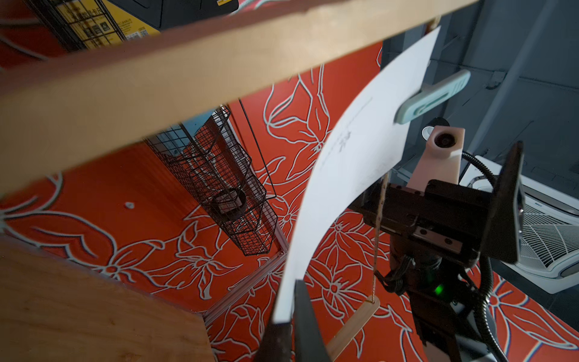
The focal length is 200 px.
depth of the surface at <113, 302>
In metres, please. Close to 0.434 m.
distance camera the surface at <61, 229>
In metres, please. Looks like 0.385 m.
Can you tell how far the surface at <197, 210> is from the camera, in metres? It's roughly 0.551 m from the lens.
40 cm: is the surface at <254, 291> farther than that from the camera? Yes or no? yes
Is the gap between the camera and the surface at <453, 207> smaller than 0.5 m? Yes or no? yes
